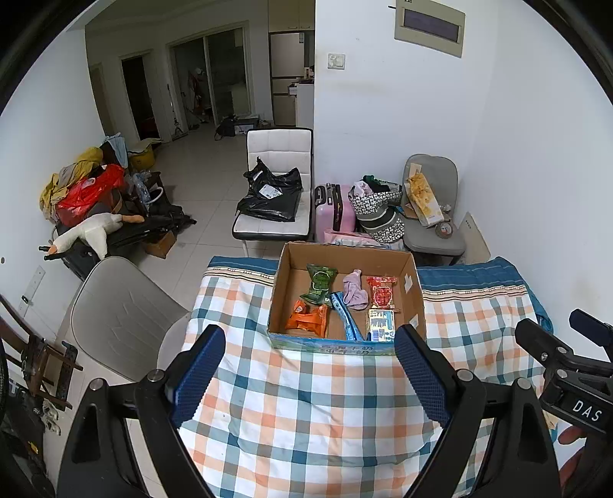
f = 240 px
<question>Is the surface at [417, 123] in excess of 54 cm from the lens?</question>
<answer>Yes.</answer>
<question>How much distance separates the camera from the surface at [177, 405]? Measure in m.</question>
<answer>Looks like 0.061 m.</answer>
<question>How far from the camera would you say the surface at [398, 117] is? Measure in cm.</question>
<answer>Its depth is about 105.1 cm.</answer>
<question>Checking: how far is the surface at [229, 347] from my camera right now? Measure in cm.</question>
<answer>It's 50.9 cm away.</answer>
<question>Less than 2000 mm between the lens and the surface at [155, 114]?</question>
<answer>No.</answer>
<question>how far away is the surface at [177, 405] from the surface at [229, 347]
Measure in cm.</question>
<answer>roughly 49.5 cm</answer>
